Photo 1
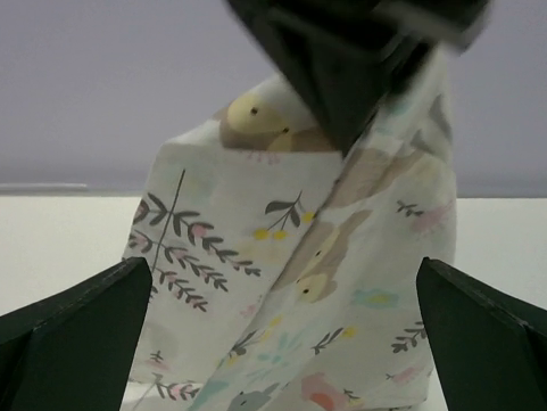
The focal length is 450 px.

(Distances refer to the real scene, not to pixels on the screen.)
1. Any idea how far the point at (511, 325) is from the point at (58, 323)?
0.091m.
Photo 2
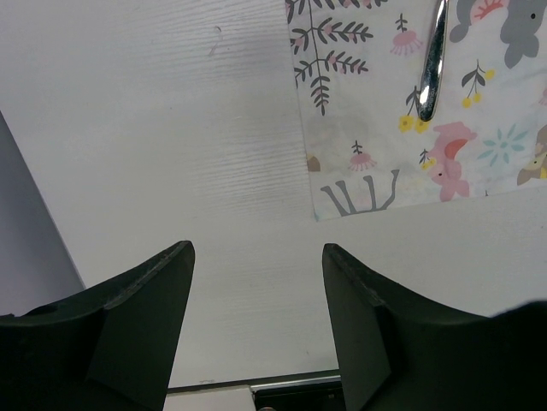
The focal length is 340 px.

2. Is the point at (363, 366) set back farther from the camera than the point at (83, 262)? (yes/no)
No.
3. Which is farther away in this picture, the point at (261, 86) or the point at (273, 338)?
The point at (273, 338).
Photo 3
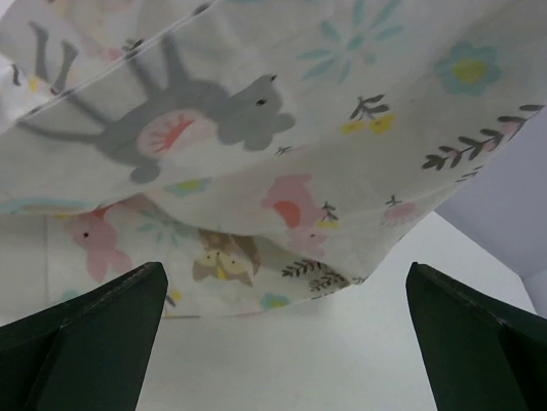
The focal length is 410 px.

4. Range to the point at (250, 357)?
0.269m.
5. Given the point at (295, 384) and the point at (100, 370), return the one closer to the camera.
The point at (100, 370).
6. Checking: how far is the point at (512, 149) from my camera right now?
0.621m.
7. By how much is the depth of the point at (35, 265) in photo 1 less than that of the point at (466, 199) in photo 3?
0.205m.
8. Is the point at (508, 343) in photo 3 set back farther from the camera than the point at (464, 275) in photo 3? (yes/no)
No.
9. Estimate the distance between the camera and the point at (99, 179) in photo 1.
0.615m.
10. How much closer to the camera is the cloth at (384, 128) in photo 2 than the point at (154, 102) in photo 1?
0.266m.
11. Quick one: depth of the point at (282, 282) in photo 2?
0.358m.
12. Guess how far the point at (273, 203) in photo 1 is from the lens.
0.179m.
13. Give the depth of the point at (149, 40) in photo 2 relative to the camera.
0.256m.
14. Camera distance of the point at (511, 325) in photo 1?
0.086m.
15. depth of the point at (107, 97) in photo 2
0.274m.
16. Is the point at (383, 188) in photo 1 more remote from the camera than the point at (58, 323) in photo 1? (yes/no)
Yes.
